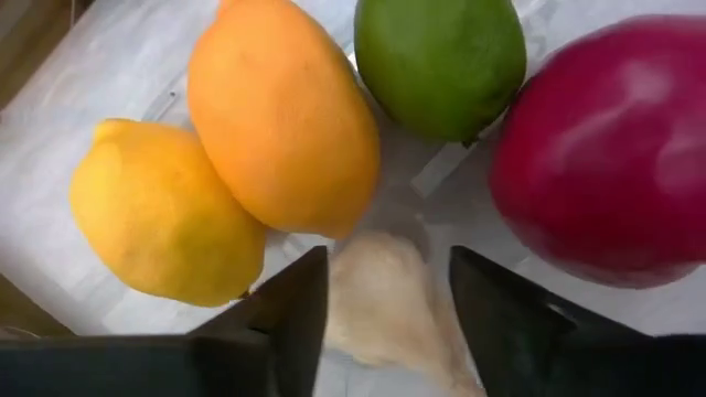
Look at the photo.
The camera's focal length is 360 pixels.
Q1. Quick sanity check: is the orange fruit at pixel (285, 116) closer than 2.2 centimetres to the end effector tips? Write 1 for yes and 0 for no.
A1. 0

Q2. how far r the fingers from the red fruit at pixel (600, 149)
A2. My estimate: 6.2 centimetres.

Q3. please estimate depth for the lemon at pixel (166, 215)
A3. Estimated at 9.9 centimetres.

